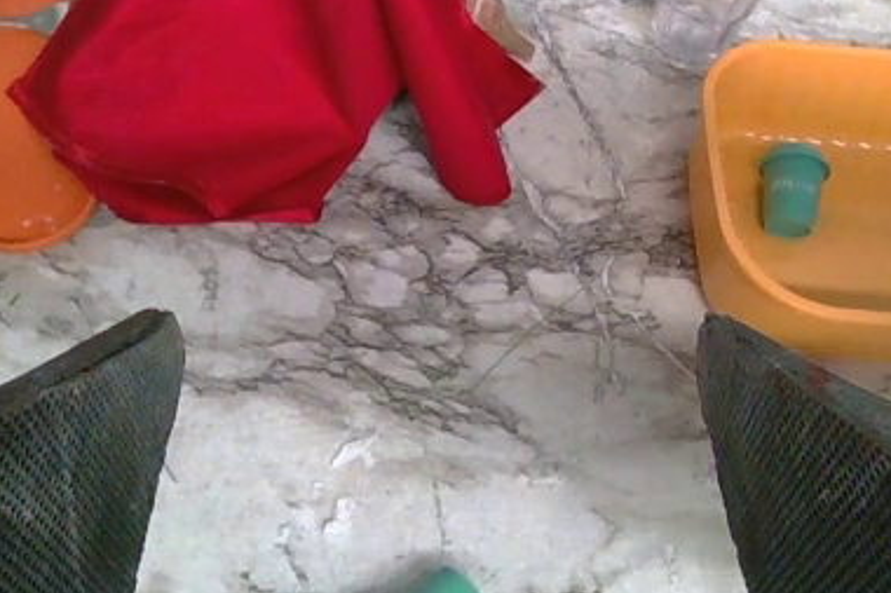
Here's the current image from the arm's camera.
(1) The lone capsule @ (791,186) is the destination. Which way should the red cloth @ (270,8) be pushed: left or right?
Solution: right
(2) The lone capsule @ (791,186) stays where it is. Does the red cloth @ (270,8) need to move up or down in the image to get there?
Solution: down
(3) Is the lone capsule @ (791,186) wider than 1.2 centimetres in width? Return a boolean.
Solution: true
